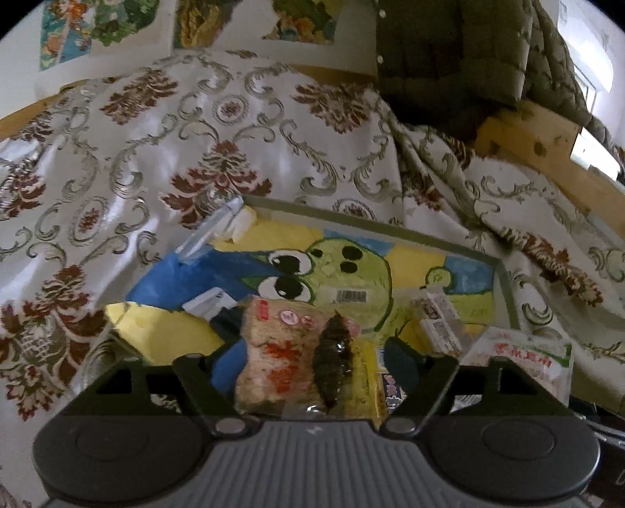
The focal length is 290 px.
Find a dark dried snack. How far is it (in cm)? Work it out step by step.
Position in the image: (331, 358)
Endpoints: (312, 361), (352, 363)
Size in pixels = √((352 − 312)² + (363 − 361)²) = 40 px
Real size ≈ 2.7 cm
Depth = focal length × real size ÷ size in pixels = 290 × 2.7 ÷ 40 = 19.6 cm
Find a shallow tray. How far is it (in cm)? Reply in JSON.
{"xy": [504, 274], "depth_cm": 29.1}
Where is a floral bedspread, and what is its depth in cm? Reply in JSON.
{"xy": [155, 129], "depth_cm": 38.2}
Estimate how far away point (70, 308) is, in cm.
20.7
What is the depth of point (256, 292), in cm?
28.9
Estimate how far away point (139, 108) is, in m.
0.384
